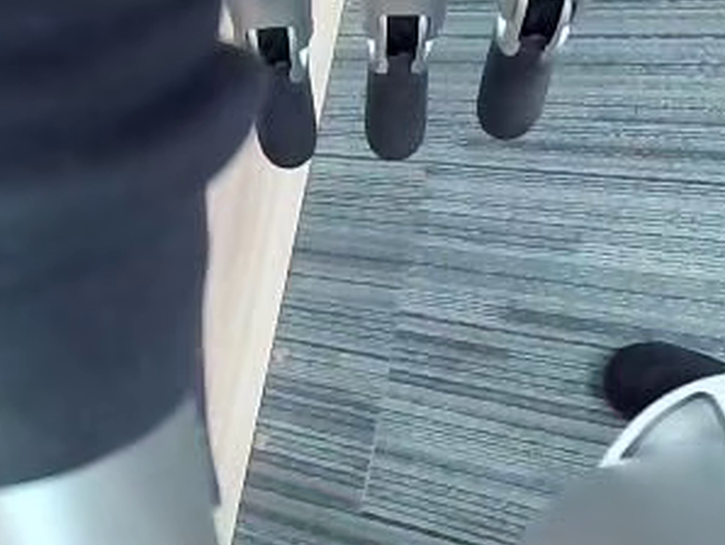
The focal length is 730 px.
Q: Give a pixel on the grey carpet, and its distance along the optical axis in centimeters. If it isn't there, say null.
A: (x=718, y=193), 59.8 centimetres
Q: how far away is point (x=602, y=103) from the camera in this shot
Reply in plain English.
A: It's roughly 64.0 centimetres from the lens.
